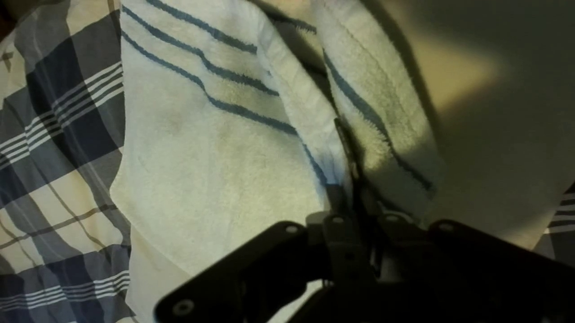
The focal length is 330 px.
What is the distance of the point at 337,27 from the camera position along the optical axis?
0.562ft

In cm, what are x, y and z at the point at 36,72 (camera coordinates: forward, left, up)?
(49.3, 37.9, 13.8)

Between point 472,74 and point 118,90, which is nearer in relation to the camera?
point 472,74

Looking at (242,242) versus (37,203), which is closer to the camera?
(242,242)

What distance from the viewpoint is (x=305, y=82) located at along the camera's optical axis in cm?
18.7

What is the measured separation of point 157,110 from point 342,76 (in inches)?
9.43

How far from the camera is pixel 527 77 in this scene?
21.0 cm

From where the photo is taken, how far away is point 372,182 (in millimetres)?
163

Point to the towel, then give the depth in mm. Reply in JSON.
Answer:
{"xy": [211, 170], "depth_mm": 309}

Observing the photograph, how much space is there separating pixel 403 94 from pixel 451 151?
0.324 feet

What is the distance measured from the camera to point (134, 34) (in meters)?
0.329

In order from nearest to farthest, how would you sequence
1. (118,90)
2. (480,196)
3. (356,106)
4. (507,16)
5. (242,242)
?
(356,106)
(507,16)
(480,196)
(242,242)
(118,90)

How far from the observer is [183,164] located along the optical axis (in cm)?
33.8

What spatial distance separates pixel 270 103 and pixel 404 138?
0.119m

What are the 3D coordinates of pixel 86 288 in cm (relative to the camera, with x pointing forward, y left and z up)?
(68.9, 42.5, -26.0)

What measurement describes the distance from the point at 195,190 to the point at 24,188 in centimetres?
48.4

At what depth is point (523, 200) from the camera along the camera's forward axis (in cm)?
24.9

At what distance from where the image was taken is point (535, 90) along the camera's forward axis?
21.3cm
